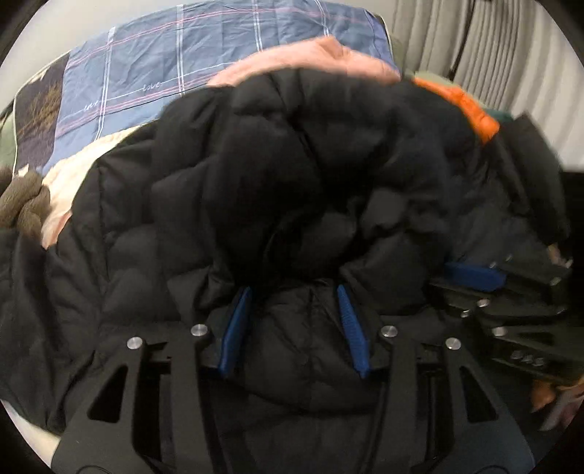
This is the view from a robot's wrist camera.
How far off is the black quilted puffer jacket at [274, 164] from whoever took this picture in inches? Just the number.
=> 4.3
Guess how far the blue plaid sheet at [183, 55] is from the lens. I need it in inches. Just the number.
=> 22.1
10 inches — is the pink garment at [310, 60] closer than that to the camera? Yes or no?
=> Yes.
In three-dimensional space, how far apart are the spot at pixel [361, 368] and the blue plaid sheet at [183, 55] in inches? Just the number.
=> 38.2
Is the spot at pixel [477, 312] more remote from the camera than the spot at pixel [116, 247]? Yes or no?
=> No.
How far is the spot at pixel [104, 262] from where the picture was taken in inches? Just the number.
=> 4.5
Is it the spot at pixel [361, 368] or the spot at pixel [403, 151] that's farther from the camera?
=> spot at pixel [403, 151]
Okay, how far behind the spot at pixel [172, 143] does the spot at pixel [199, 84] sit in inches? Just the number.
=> 19.5
